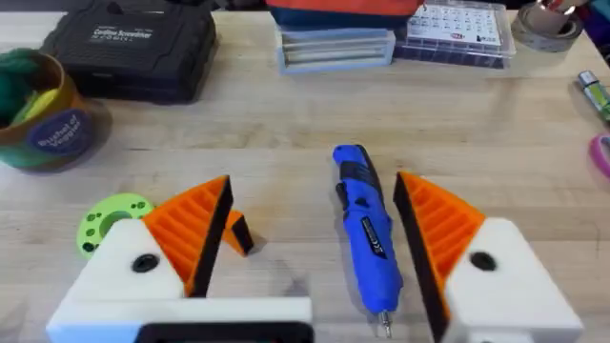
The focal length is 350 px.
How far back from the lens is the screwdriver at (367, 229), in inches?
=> About 15 in.
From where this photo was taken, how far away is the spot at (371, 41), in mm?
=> About 542 mm.
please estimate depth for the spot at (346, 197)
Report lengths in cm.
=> About 41 cm.
